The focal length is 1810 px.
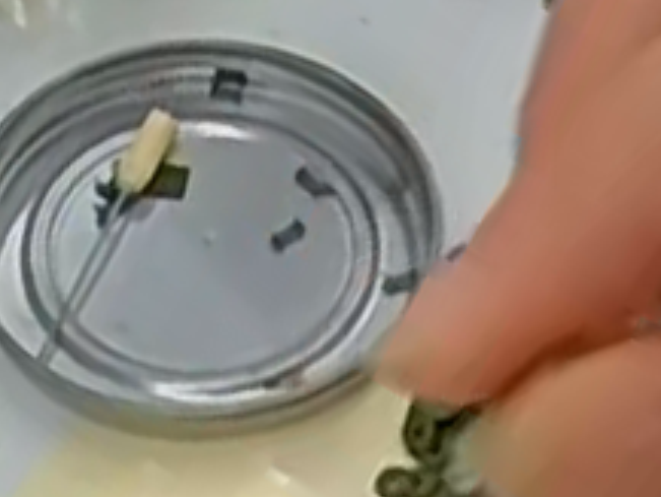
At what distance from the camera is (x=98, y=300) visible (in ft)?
0.994

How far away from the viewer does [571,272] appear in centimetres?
13.4

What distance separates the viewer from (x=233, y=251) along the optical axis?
31.2cm

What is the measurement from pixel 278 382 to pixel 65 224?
0.163 feet

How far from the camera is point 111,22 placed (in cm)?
33.4

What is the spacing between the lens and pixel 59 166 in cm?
31.8

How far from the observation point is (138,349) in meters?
0.297

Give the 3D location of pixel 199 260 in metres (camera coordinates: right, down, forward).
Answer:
(-0.022, 0.002, 0.309)

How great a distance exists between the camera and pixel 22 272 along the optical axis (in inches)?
11.92

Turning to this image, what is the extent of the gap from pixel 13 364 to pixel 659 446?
0.175 m

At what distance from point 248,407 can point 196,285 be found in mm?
26

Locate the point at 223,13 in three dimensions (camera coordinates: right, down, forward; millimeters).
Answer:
(-20, -45, 342)

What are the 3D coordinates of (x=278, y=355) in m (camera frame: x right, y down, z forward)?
(-0.009, 0.018, 0.297)

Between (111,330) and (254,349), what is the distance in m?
0.024

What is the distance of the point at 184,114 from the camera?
330mm

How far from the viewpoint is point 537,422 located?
0.435 feet

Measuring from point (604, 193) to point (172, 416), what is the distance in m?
0.165
